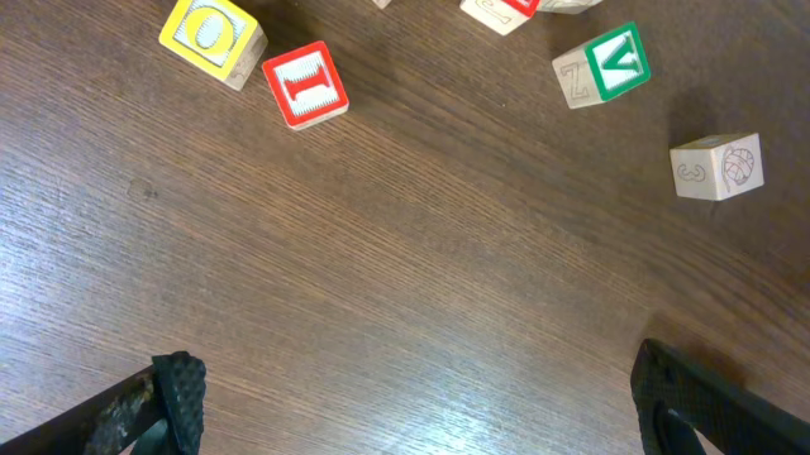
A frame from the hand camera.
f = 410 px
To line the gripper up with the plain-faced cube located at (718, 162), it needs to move 17.2 cm right.
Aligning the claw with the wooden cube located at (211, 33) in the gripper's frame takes 8.2 cm left and 7.0 cm up.
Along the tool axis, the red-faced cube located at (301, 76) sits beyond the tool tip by 12.2 cm.
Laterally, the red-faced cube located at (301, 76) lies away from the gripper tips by 4.5 cm left.
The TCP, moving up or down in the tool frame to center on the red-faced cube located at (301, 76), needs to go 5.3 cm up.
